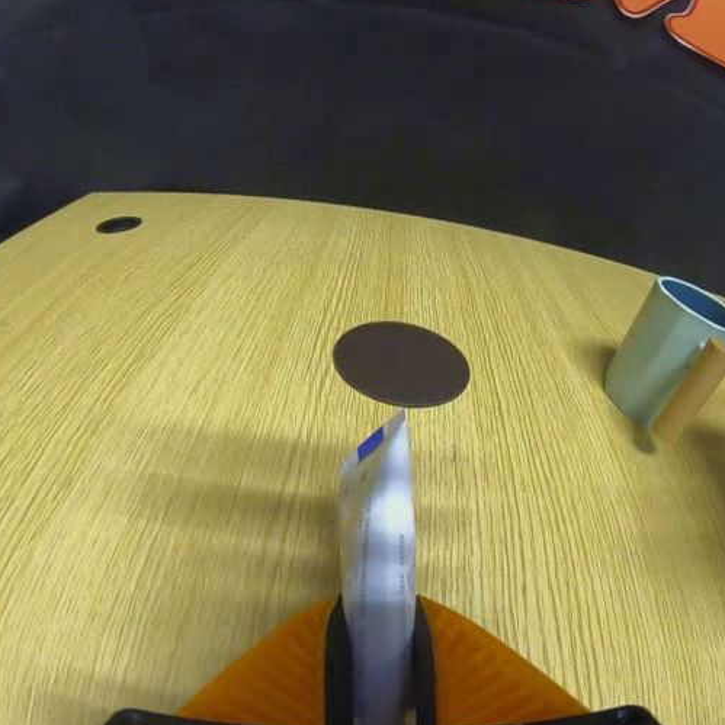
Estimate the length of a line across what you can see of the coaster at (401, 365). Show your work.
Physical span ~ 9.5 cm
Opposite edges: (333, 348), (468, 382)
Span in the image = sqrt((468 - 333)**2 + (382 - 348)**2) = 139 px
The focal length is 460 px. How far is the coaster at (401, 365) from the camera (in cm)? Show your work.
Depth = focal length * physical span / span in the image = 460 * 9.5 / 139 = 31.4 cm
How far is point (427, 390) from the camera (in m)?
0.29
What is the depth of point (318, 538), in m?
0.20
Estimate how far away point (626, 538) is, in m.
0.22
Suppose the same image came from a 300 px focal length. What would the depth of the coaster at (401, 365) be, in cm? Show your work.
Depth = focal length * physical span / span in the image = 300 * 9.5 / 139 = 20.5 cm
